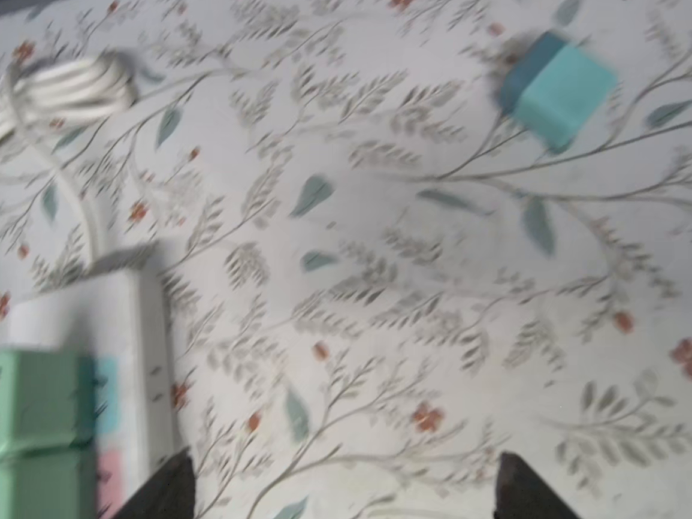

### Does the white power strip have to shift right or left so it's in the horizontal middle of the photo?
right

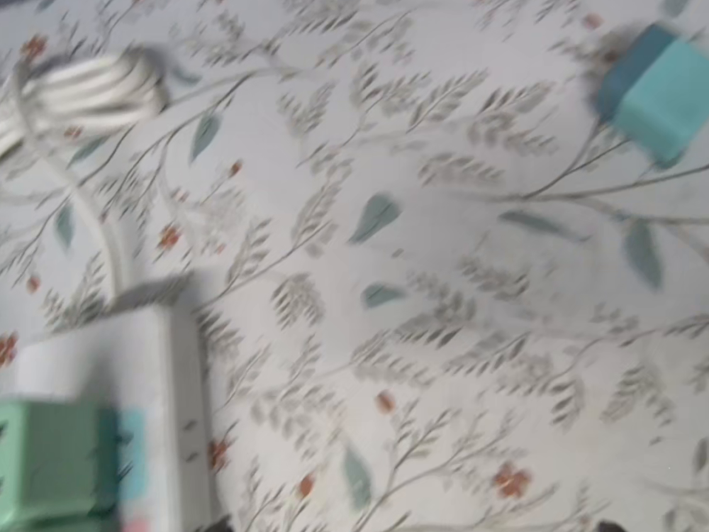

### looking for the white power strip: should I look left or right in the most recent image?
left

